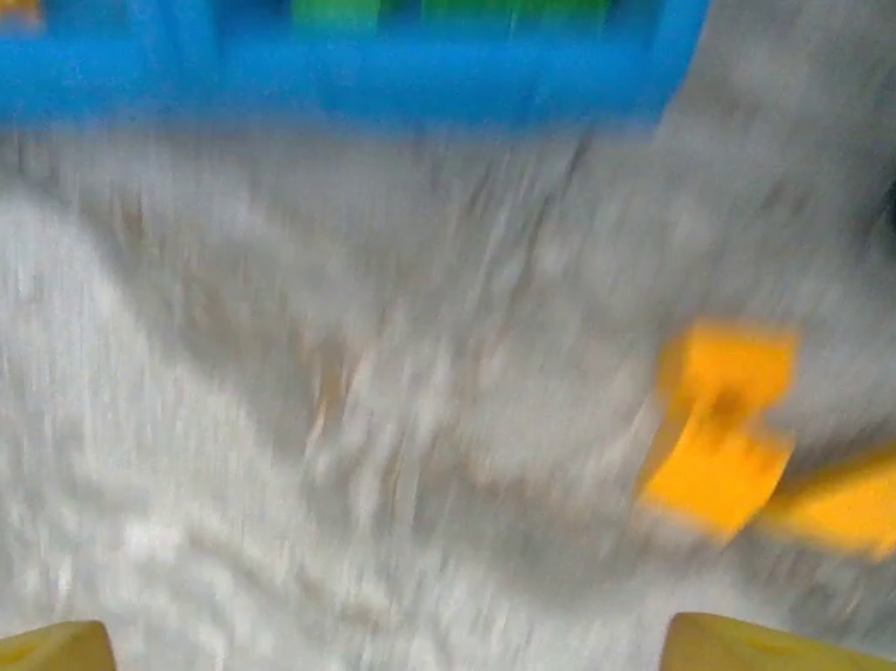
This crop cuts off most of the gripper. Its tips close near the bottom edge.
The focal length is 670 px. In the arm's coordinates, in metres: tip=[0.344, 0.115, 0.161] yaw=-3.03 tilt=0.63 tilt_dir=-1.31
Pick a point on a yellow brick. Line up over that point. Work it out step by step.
Yellow brick: at (713, 473)
Where the gripper would land: (431, 570)
Offset right in the image: about 0.089 m
Offset up in the image: about 0.030 m
Image right, in the arm's axes = (cos(yaw), sin(yaw)) = (cos(-3.03), sin(-3.03)) = (-0.994, -0.111)
Image up, in the arm's axes = (-sin(yaw), cos(yaw)) = (0.111, -0.994)
Move = offset right * image right + offset up * image up = 0.089 * (-0.994, -0.111) + 0.030 * (0.111, -0.994) = (-0.085, -0.040) m
New position = tip + move = (0.344, 0.115) + (-0.085, -0.040) = (0.259, 0.075) m
Distance to move = sqrt((-0.085)^2 + (-0.040)^2) = 0.094 m
Lined up before moving (within 0.02 m)? 0.094 >= 0.02, so no
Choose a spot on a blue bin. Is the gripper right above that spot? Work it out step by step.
Blue bin: at (119, 50)
Where the gripper would land: (431, 570)
Offset right in the image: about -0.091 m
Offset up in the image: about 0.164 m
Image right, in the arm's axes = (cos(yaw), sin(yaw)) = (cos(-3.03), sin(-3.03)) = (-0.994, -0.111)
Image up, in the arm's axes = (-sin(yaw), cos(yaw)) = (0.111, -0.994)
Move = offset right * image right + offset up * image up = -0.091 * (-0.994, -0.111) + 0.164 * (0.111, -0.994) = (0.109, -0.153) m
New position = tip + move = (0.344, 0.115) + (0.109, -0.153) = (0.453, -0.038) m
Distance to move = sqrt(0.109^2 + (-0.153)^2) = 0.188 m
Lined up (within 0.02 m)? 0.188 >= 0.02, so no
